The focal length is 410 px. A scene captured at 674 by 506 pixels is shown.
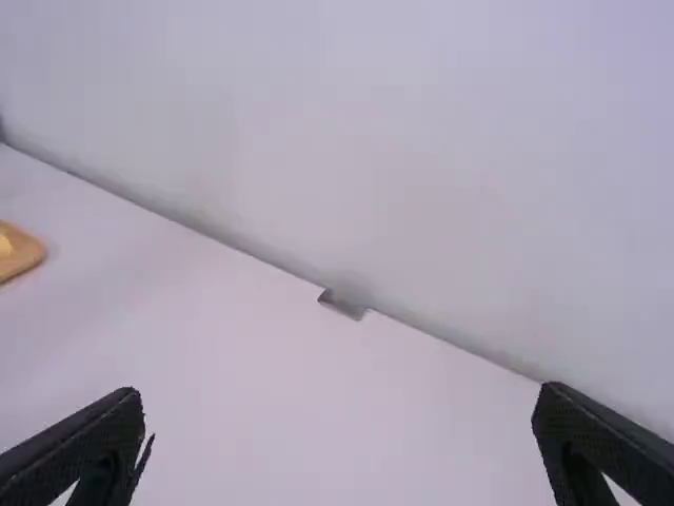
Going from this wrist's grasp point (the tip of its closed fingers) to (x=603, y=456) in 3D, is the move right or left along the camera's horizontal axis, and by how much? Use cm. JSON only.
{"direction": "right", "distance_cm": 4.6}

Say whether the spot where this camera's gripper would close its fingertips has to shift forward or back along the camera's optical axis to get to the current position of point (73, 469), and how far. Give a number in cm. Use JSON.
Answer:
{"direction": "back", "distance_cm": 2.3}

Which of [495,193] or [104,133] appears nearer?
[495,193]

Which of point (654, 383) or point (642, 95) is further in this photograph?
point (654, 383)

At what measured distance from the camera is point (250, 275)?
0.581 meters

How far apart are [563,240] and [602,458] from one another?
404 millimetres

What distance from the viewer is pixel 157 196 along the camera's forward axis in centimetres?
68.5

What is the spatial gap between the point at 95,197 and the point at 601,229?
718mm

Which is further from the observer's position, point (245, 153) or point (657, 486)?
point (245, 153)

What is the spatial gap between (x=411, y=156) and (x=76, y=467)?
1.412 ft

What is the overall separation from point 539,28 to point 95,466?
41.7cm

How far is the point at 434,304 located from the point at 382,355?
100 millimetres

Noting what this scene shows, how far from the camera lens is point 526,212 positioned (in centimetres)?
42.9

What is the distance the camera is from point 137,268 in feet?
1.828

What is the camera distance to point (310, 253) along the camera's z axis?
1.954ft

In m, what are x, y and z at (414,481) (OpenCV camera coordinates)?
(0.071, 0.209, 0.385)

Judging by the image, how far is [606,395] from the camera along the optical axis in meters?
0.494

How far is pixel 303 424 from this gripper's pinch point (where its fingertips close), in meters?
0.347

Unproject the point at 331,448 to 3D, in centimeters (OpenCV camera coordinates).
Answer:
(-0.7, 18.5, 39.9)

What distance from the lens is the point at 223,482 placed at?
1.177 feet

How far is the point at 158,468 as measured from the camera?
35.9 cm

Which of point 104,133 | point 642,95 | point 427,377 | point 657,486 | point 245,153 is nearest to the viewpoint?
point 657,486

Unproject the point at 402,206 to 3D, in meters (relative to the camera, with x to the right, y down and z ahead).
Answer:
(0.076, -0.061, 0.491)

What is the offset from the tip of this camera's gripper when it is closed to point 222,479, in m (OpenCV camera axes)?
(-0.102, 0.160, 0.266)

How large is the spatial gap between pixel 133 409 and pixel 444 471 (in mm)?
381

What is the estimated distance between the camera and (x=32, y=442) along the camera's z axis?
0.068 m

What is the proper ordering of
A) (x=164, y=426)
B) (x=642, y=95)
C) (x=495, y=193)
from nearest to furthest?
(x=642, y=95), (x=164, y=426), (x=495, y=193)
